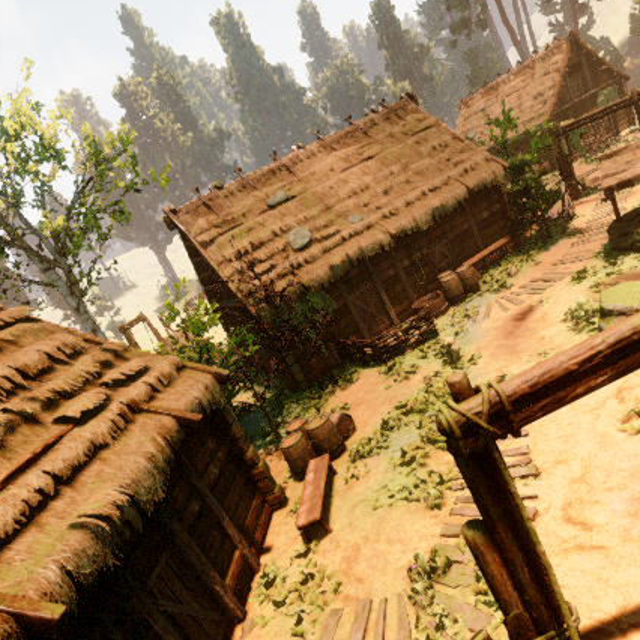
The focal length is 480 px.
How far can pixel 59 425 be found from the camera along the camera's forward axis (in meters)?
7.47

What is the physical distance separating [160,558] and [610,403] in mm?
8431

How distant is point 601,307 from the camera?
33.4 feet

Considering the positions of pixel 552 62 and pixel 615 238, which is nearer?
pixel 615 238

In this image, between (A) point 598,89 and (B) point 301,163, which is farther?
(A) point 598,89

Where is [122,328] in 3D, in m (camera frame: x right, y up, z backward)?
(-12.35, -0.70, -31.38)

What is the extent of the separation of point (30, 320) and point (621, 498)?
451 inches

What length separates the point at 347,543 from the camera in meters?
8.44

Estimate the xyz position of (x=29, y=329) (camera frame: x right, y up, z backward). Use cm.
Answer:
(-552, -25, -962)

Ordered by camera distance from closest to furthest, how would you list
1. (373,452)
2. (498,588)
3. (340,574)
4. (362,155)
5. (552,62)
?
1. (498,588)
2. (340,574)
3. (373,452)
4. (362,155)
5. (552,62)

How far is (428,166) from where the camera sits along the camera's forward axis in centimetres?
2063

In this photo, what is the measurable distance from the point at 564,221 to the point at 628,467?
15.5 metres

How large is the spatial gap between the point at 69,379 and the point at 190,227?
12.0 metres

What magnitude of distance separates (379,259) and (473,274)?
12.0 ft

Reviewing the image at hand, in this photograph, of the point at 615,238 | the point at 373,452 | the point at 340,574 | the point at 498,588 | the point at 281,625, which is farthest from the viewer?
the point at 615,238

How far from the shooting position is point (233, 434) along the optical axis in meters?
10.3

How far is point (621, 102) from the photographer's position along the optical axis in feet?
71.0

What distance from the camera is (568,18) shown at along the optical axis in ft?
250

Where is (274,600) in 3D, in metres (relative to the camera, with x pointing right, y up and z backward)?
(-0.80, -4.92, -7.98)

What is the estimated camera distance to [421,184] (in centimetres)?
2010

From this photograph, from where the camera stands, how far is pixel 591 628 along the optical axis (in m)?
4.99

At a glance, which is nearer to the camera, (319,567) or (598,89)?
(319,567)

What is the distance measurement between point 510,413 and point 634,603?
12.1 ft
